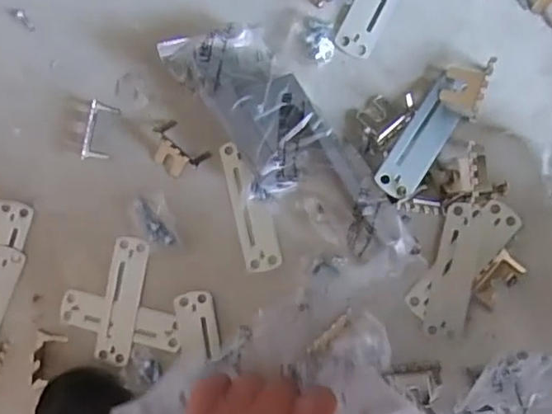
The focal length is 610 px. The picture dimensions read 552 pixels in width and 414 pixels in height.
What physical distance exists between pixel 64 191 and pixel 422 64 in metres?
0.277

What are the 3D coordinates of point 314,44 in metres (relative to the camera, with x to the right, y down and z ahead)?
(0.027, -0.113, 0.424)

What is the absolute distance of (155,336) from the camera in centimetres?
45.8

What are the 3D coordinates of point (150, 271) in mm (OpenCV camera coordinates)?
(-92, 48, 454)

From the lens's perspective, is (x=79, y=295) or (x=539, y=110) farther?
(x=79, y=295)

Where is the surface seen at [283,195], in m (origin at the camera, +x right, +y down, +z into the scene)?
(0.005, -0.008, 0.425)

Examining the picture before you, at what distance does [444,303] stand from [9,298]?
323 mm

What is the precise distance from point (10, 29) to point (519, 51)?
1.214 ft

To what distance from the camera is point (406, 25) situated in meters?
0.422

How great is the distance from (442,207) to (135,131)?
227 mm

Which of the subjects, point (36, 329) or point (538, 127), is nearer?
point (538, 127)

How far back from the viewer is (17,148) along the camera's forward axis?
47.3cm

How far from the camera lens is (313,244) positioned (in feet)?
1.418

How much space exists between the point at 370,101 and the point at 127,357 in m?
0.257

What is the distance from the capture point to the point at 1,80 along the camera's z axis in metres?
0.474

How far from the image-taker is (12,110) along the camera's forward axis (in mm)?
473

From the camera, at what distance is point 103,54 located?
459 millimetres

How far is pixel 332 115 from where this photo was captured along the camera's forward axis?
1.412 feet

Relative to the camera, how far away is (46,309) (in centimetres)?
47.4

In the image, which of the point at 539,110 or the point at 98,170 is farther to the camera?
the point at 98,170

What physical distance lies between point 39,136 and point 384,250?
270mm
